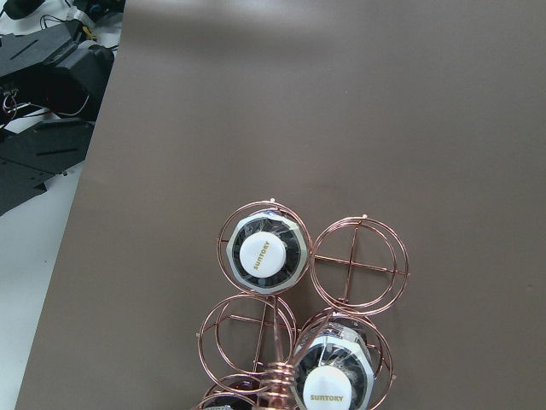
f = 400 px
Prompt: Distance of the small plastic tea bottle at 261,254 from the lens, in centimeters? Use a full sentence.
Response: The small plastic tea bottle at 261,254 has a depth from the camera of 27.5 cm.

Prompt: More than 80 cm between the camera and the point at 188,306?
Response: no

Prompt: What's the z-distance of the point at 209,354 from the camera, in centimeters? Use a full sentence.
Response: The range from the camera to the point at 209,354 is 47.2 cm.

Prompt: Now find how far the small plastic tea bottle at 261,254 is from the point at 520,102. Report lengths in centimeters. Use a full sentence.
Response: The actual distance between the point at 520,102 and the small plastic tea bottle at 261,254 is close to 38.5 cm.

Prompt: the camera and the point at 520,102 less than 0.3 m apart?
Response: no

